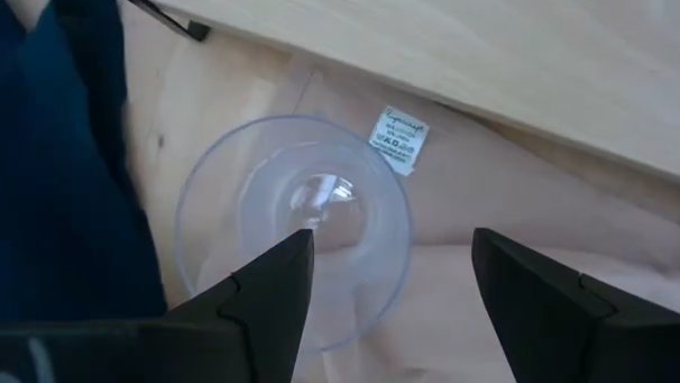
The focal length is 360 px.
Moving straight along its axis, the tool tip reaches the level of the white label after 8.7 cm.
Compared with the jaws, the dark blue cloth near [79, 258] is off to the left.
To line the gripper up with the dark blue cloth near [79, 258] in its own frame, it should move 13.2 cm left and 2.8 cm down.
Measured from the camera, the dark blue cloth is 15.5 cm away.
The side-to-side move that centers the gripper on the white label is 0.9 cm right.
